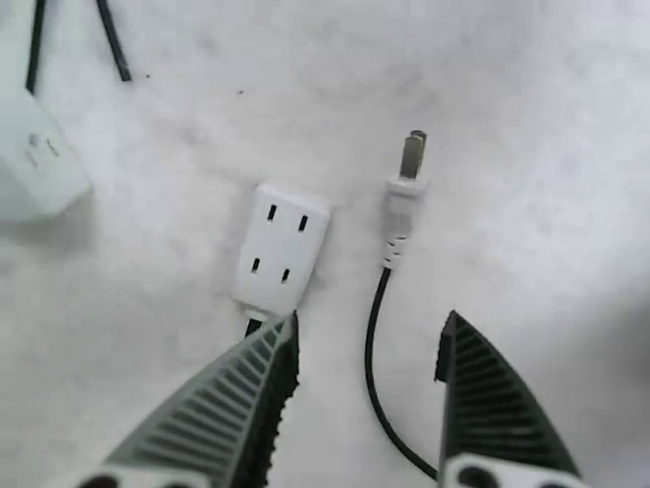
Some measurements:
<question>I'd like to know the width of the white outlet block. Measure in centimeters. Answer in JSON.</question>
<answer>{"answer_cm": 2.9}</answer>
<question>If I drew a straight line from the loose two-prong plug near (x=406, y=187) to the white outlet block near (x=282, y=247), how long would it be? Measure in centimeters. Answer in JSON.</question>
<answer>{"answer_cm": 5.5}</answer>
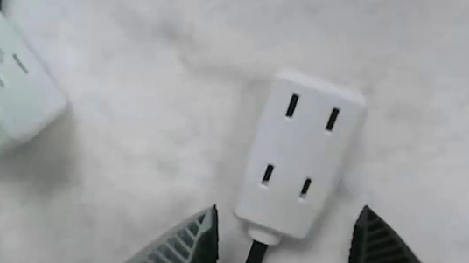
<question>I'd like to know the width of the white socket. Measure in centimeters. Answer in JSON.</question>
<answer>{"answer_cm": 2.8}</answer>
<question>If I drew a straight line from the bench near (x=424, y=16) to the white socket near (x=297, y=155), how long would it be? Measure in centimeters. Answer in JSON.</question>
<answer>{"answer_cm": 5.9}</answer>
